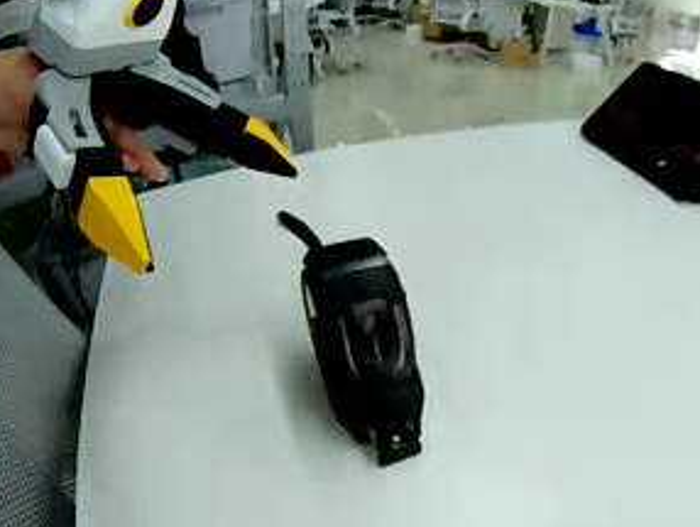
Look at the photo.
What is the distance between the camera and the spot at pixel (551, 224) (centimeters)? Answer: 41
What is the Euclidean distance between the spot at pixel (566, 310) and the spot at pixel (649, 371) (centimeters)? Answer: 7
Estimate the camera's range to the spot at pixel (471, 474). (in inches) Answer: 9
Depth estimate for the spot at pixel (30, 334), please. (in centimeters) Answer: 31
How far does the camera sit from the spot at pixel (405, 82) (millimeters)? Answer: 3549
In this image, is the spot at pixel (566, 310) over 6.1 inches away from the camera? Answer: yes
